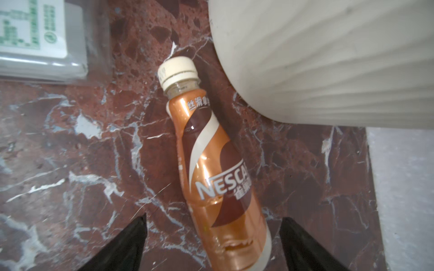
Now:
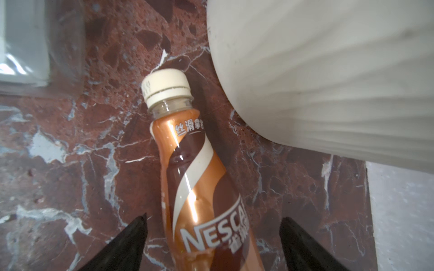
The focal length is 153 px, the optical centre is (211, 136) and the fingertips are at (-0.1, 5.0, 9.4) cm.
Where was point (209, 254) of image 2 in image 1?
[218, 199]
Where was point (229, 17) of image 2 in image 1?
[228, 10]
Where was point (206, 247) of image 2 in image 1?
[216, 194]
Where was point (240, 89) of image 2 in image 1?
[239, 71]
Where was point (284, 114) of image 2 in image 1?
[278, 88]
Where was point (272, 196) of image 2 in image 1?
[274, 170]
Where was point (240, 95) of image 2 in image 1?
[240, 76]
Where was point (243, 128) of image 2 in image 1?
[245, 108]
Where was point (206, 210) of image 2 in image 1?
[214, 166]
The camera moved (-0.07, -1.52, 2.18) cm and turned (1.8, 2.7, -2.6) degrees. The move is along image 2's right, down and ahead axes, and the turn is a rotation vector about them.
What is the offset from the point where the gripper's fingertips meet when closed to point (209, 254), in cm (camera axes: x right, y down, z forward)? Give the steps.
In image 1: (218, 199)
Lens distortion: small
Without the rotation = (218, 199) rotated by (-1.8, -2.7, 2.6) degrees = (208, 205)
Parallax in y = 205 - 254 = -49 px
Pixels from centre = 205 - 136 = 69 px
Depth = (focal length * move down - pixels from centre * move ahead) / parallax = (153 * (-1.52) - 69 * 2.18) / (-49) = (-232.56 - 150.42) / (-49) = -382.98 / (-49) = 7.8 cm
Right of the camera ~ -0.1 cm
Down from the camera ~ 5.6 cm
Offset = (right, down, depth) - fingertips = (-0.1, 5.6, 7.8) - (-0.1, 5.0, 9.4) = (0.0, 0.6, -1.6) cm
If I closed now, would that point be between the fingertips? yes
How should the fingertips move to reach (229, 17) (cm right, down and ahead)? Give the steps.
In image 1: (228, 10)
Lens distortion: small
Without the rotation = (228, 10) rotated by (-1.8, -2.7, 2.6) degrees = (226, 19)
Parallax in x = 226 - 229 = -3 px, too small to triangulate
Estimated depth ~ 10.1 cm
Right of the camera ~ 1.2 cm
Down from the camera ~ -7.4 cm
Offset = (right, down, depth) - fingertips = (1.2, -7.4, 10.1) - (-0.1, 5.0, 9.4) = (1.3, -12.4, 0.7) cm
If I closed now, would that point be between the fingertips? no
